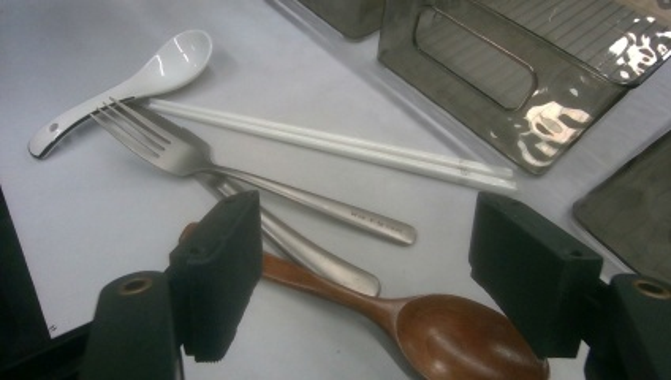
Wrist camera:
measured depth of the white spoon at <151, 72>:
9.6 inches
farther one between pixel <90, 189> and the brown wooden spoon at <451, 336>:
Pixel <90, 189>
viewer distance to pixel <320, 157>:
8.7 inches
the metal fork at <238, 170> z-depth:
8.1 inches
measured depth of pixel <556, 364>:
6.3 inches
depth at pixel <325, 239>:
7.5 inches
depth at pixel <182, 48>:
9.8 inches
